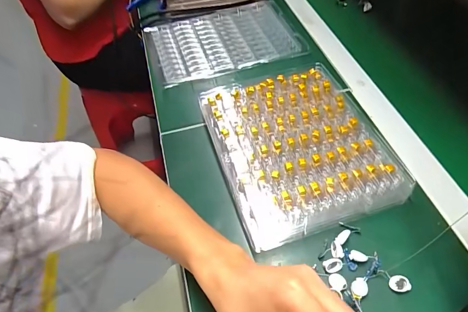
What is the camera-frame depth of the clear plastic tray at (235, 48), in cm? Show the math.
Edges: (158, 61), (294, 30)
True size across the view ≈ 25.0 cm
Apparent size = √((294 − 158)² + (61 − 30)²) = 139 px
Focal length ≈ 340 px
Distance from the camera = focal length × true size ÷ apparent size = 340 × 25.0 ÷ 139 = 61.2 cm
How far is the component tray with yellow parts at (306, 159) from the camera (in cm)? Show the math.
Edges: (243, 229), (407, 171)
True size across the view ≈ 22.7 cm
Apparent size = √((407 − 243)² + (229 − 171)²) = 174 px
Distance from the camera = focal length × true size ÷ apparent size = 340 × 22.7 ÷ 174 = 44.4 cm
